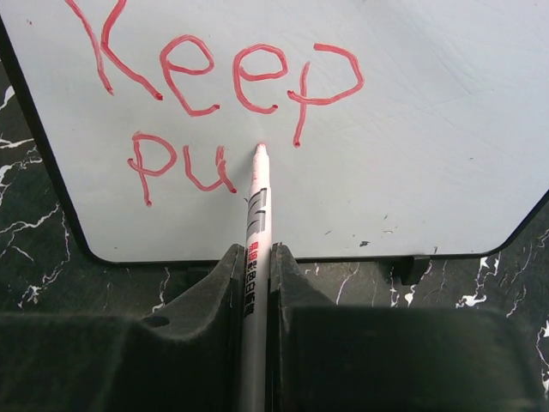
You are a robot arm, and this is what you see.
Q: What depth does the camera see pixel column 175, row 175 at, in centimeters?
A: Approx. 19.5cm.
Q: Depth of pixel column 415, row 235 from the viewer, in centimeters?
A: Approx. 25.4cm.
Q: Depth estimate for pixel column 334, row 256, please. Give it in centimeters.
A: Approx. 26.2cm.
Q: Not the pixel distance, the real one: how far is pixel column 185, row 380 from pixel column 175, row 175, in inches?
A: Approx. 6.0in.
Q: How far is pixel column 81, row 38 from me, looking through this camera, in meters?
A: Approx. 0.143m.
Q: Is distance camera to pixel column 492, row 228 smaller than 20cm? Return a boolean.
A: False
